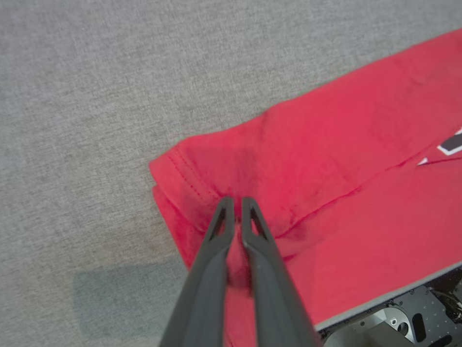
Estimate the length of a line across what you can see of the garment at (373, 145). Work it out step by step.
True size ≈ 13.6 cm
Edges: (345, 75), (426, 275)
Size in the image = √((426 − 345)² + (275 − 75)²) = 216 px
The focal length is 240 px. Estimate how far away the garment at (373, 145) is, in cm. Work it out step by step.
Distance from the camera = focal length × true size / size in the image = 240 × 13.6 / 216 = 15.1 cm
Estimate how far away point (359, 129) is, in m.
0.135
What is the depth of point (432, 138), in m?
0.142
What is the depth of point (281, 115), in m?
0.128
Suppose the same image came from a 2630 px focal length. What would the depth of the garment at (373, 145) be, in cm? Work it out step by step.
Distance from the camera = focal length × true size / size in the image = 2630 × 13.6 / 216 = 165.6 cm
